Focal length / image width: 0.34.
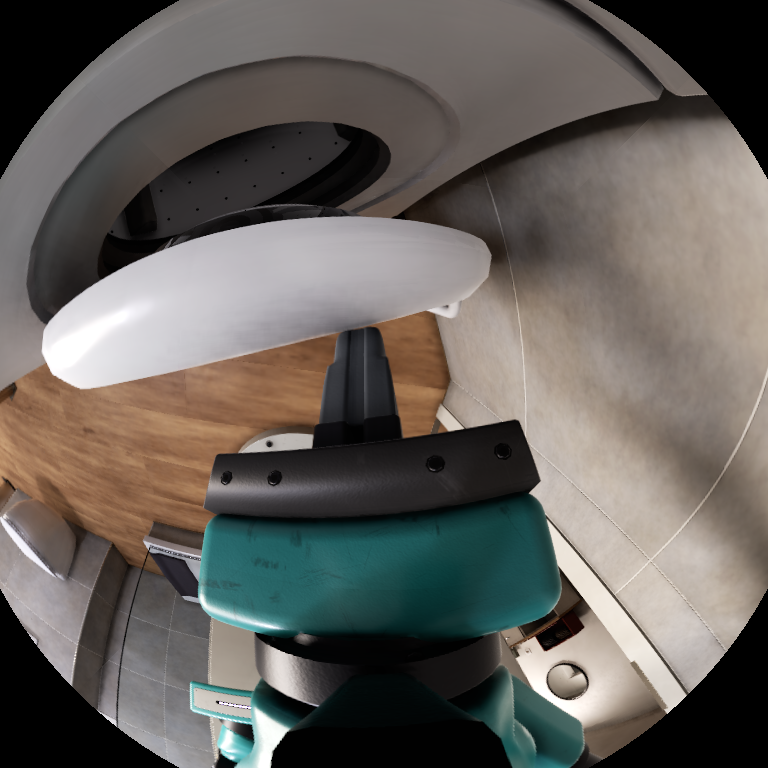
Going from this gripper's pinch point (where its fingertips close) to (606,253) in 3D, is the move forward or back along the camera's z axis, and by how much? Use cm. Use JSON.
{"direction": "forward", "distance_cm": 6.2}

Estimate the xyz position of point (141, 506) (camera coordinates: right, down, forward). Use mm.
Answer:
(-1173, 593, 778)

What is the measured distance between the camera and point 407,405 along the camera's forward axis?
90.5 cm

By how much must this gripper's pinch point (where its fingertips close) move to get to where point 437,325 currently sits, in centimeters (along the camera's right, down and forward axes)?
(18.0, -17.4, 68.2)

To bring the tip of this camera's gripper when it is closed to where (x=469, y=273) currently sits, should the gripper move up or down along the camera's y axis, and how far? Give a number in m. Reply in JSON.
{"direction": "up", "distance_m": 0.044}

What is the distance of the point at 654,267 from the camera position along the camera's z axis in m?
0.140

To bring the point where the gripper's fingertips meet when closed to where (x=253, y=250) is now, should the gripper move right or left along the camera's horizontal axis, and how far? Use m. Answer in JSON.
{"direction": "left", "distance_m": 0.027}

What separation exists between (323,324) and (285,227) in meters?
0.037

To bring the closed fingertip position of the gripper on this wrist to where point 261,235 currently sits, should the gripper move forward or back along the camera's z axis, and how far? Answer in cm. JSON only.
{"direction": "back", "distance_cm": 7.0}

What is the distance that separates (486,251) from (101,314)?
0.187 m

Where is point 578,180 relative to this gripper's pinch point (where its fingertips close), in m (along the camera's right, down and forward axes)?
(0.227, -0.215, 0.040)

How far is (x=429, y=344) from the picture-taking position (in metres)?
0.837

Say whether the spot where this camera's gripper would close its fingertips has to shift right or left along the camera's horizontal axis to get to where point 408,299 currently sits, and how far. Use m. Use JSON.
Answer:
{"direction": "right", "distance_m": 0.019}

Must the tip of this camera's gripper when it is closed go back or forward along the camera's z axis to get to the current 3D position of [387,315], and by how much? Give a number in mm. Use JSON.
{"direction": "back", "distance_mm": 24}

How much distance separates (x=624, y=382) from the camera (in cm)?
23.5

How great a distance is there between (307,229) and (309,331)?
36 millimetres

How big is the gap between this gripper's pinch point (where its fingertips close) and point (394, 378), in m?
0.723

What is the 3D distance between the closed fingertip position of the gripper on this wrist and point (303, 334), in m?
0.045

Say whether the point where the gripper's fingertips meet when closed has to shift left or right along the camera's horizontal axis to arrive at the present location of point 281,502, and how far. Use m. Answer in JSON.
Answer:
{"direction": "left", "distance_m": 0.017}

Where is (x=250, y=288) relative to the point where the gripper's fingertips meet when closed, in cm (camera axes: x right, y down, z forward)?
(-2.9, -1.4, -6.6)
